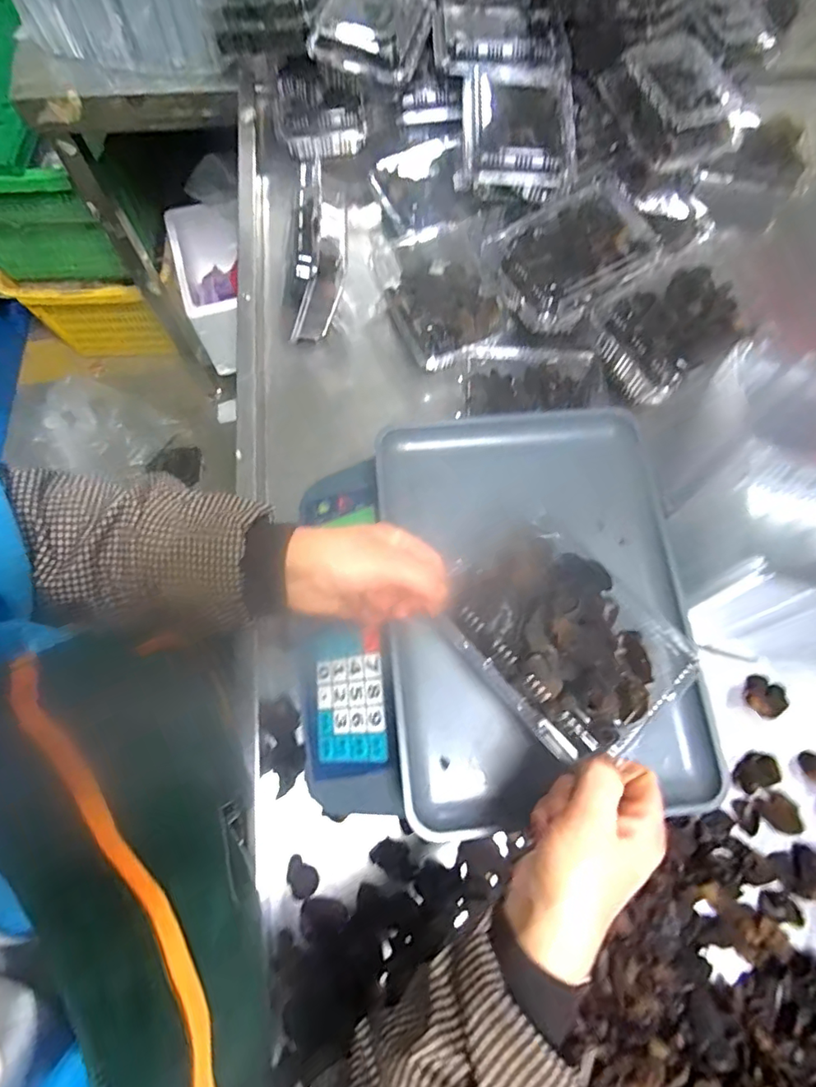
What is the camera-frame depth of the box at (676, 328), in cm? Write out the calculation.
Edges: (601, 369), (737, 302)
Physical size across the line of sight ~ 16.2 cm
Size in the image = sqrt((737 - 601)**2 + (369 - 302)**2) = 152 px
Focal length ~ 520 px
Distance = focal length * physical size / size in the image = 520 * 16.2 / 152 = 55.4 cm
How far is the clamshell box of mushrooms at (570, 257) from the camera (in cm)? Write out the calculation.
Edges: (505, 302), (638, 210)
Physical size across the line of sight ~ 18.5 cm
Size in the image = sqrt((638 - 505)**2 + (302 - 210)**2) = 162 px
Distance = focal length * physical size / size in the image = 520 * 18.5 / 162 = 59.4 cm
